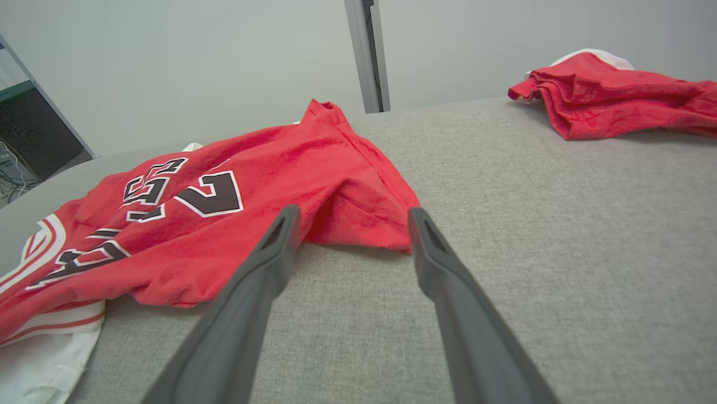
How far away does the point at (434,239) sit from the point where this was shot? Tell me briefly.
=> Depth: 90 mm.
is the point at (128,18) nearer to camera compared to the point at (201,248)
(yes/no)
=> no
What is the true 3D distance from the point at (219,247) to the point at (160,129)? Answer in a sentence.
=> That's roughly 824 mm.
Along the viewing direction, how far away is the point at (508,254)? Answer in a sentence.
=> Its depth is about 157 mm.
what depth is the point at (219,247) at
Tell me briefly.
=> Depth: 188 mm.
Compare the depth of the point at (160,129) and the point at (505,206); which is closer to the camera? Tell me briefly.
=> Going with the point at (505,206).
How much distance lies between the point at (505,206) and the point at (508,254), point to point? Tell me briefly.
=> roughly 42 mm
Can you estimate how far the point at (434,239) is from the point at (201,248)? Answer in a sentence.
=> My estimate is 162 mm.
